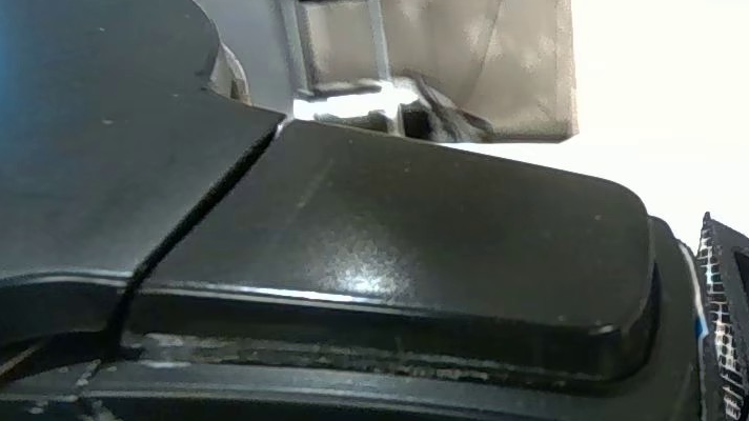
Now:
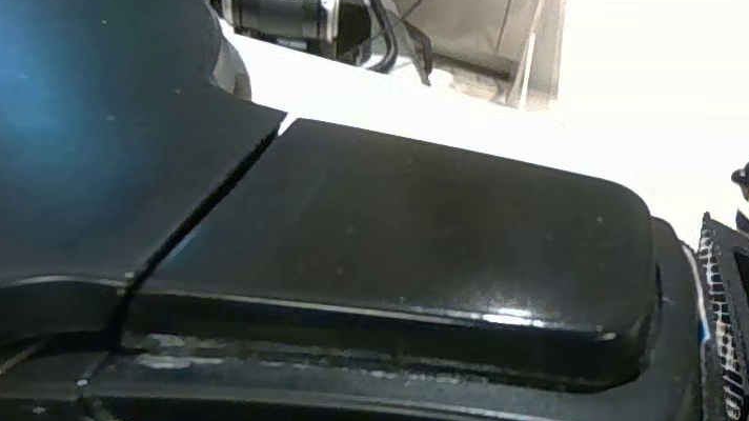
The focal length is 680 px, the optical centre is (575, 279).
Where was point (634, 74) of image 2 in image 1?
[655, 86]
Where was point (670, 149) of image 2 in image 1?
[701, 143]
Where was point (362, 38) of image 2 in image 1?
[425, 134]
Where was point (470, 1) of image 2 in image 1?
[517, 79]
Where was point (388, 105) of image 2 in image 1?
hidden
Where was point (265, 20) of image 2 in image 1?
hidden
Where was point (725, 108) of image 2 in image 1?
[748, 94]
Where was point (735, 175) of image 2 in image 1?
out of view
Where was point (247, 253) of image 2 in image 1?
on the gripper
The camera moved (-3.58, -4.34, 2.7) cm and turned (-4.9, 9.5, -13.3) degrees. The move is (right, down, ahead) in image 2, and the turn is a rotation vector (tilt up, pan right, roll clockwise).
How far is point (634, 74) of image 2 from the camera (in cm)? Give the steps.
In image 1: (655, 86)
Lens distortion: small
With the camera's turn undone = (655, 86) rotated by (4.9, -9.5, 13.3) degrees = (593, 36)
Parallax in x = 593 - 634 = -41 px
Pixels from centre = 593 - 575 = 18 px
Depth = (focal length × move right - pixels from centre × move ahead) / parallax = (680 × (-3.58) - 18 × 2.7) / (-41) = (-2434.4 - 48.6) / (-41) = -2483 / (-41) = 60.6 cm
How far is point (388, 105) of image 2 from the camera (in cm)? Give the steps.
In image 1: hidden, so can't triangulate
Depth by eye ≈ 49.6 cm
